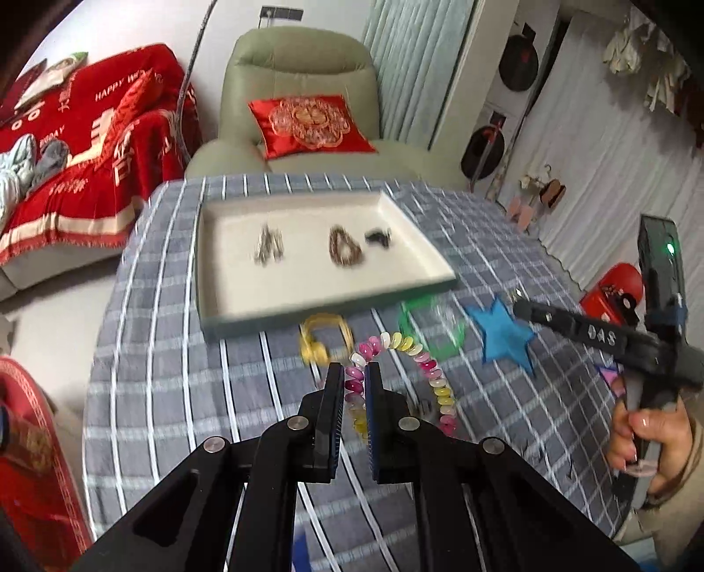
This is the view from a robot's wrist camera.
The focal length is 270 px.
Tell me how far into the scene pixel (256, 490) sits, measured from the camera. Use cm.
Around 4.8cm.

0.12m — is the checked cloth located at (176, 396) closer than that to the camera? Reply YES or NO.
NO

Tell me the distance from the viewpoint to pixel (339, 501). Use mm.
Maybe 160mm.

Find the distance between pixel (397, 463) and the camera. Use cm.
I'd say 6.5cm.

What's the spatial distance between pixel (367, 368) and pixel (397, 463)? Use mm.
roughly 55mm

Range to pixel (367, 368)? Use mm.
Estimated at 117mm.

